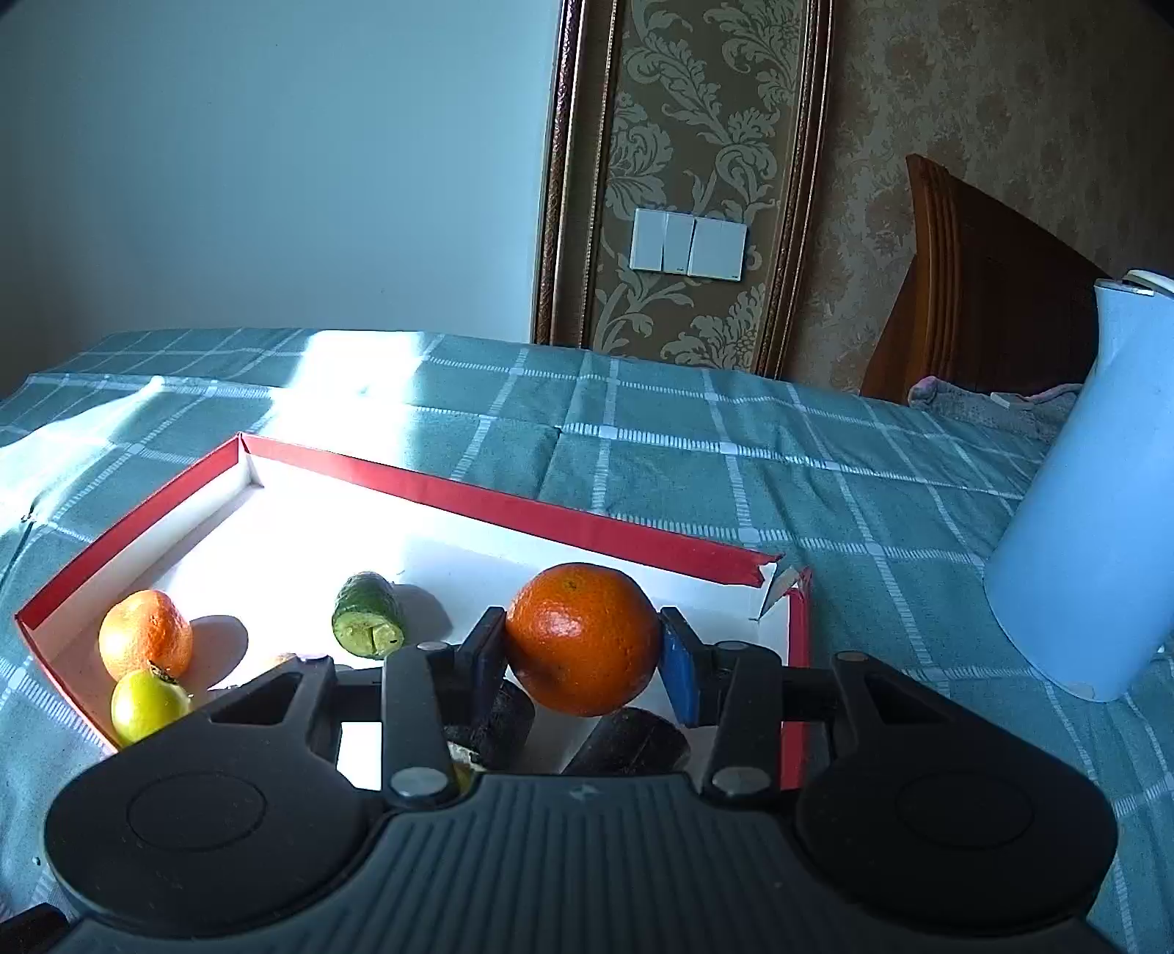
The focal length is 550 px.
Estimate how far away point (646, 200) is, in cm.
67.9
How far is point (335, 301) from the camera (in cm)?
73.8
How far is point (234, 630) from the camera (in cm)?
20.7
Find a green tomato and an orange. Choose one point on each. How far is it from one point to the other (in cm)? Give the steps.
Green tomato: at (148, 700), depth ≈ 13.8 cm
Orange: at (580, 627), depth ≈ 11.9 cm
Gap across the image ≈ 15.8 cm
Depth gap = 13.8 - 11.9 = 1.9 cm
Straight-line distance = √(gap across the image² + depth gap²) = √(15.8² + 1.9²) = 15.9 cm
